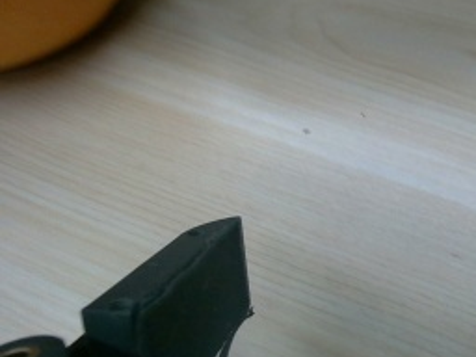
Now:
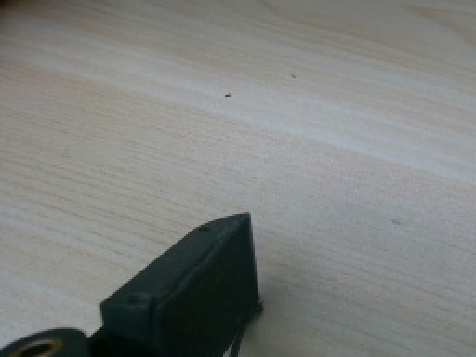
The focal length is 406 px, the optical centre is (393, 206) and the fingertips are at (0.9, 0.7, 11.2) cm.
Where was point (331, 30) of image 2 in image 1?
[396, 71]
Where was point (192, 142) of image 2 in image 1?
[276, 173]
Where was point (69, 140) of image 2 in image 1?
[174, 168]
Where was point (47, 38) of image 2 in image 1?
[151, 71]
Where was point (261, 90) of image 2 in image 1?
[335, 127]
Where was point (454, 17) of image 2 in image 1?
out of view
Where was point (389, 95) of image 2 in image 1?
[448, 137]
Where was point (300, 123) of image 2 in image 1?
[371, 160]
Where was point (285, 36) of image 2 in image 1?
[355, 75]
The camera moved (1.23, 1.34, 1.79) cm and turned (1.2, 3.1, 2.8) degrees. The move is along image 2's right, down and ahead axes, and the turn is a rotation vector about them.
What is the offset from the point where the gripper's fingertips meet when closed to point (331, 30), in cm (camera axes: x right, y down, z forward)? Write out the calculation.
Match in image 1: (396, 71)
Lens distortion: small
With the camera's turn undone = (396, 71) rotated by (-1.2, -3.1, -2.8) degrees = (368, 81)
Disparity in y = 81 - 30 = 51 px
Pixels from centre = 81 - 206 = -125 px
Depth = (focal length × move down - pixels from centre × move ahead) / disparity = (406 × 1.34 - (-125) × 1.79) / 51 = (544.04 - (-223.75)) / 51 = 767.79 / 51 = 15.1 cm
Right of the camera = (x - centre x) × depth / focal length = (331 - 393) × 15.1 / 406 = -2.3 cm
Down from the camera = (y - centre y) × depth / focal length = (30 - 206) × 15.1 / 406 = -6.5 cm
From the fingertips = (right, down, depth) - fingertips = (-2.3, -6.5, 15.1) - (0.9, 0.7, 11.2) = (-3.2, -7.2, 3.9) cm
If I closed now, would that point be between the fingertips? no
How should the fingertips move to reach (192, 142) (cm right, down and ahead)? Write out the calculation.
Match in image 1: (276, 173)
Lens distortion: small
With the camera's turn undone = (276, 173) rotated by (-1.2, -3.1, -2.8) degrees = (251, 187)
Disparity in x = 251 - 192 = 59 px
Pixels from centre = 251 - 393 = -142 px
Depth = (focal length × move right - pixels from centre × move ahead) / disparity = (406 × 1.23 - (-142) × 1.79) / 59 = (499.38 - (-254.18)) / 59 = 753.56 / 59 = 12.8 cm
Right of the camera = (x - centre x) × depth / focal length = (192 - 393) × 12.8 / 406 = -6.3 cm
Down from the camera = (y - centre y) × depth / focal length = (142 - 206) × 12.8 / 406 = -2.0 cm
From the fingertips = (right, down, depth) - fingertips = (-6.3, -2.0, 12.8) - (0.9, 0.7, 11.2) = (-7.2, -2.7, 1.6) cm
If I closed now, would that point be between the fingertips? no
